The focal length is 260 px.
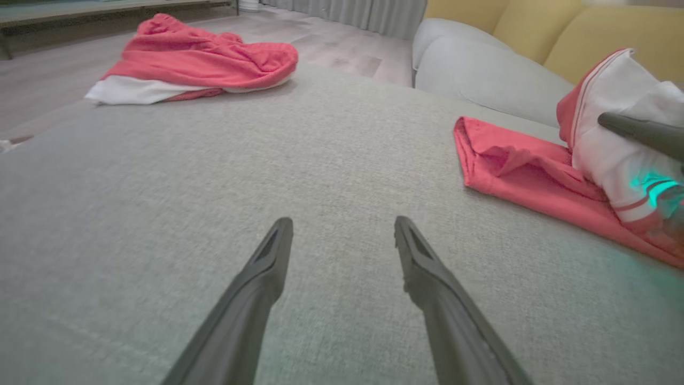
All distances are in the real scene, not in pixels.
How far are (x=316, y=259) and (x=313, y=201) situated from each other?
0.146 ft

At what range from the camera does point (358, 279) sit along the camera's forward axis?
0.498 ft

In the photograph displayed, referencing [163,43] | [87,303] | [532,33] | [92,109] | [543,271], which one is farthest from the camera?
[532,33]

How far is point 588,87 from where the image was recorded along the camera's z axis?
0.749 feet

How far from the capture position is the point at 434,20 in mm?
2091

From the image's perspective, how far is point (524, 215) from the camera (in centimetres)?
20.3

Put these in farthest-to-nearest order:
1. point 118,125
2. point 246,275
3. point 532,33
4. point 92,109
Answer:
point 532,33 → point 92,109 → point 118,125 → point 246,275

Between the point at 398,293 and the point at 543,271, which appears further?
the point at 543,271

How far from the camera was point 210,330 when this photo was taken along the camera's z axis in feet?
0.197

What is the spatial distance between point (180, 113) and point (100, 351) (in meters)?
0.202

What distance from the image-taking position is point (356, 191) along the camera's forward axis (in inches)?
7.74

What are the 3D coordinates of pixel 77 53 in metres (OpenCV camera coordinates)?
(-1.275, -0.731, 1.180)

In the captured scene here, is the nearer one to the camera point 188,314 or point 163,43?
point 188,314

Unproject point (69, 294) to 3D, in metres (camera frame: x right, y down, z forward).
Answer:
(-0.138, 0.046, 0.126)

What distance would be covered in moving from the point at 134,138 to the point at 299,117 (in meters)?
0.140

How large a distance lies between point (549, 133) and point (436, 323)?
407mm

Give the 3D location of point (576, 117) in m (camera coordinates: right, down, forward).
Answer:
(0.223, -0.083, 0.240)

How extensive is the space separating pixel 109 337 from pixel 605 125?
0.362 meters

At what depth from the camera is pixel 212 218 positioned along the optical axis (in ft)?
0.537

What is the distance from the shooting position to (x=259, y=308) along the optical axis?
0.237 feet

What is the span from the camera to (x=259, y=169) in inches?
7.76

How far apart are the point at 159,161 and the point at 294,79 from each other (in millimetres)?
216

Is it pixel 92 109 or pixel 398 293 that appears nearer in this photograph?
pixel 398 293
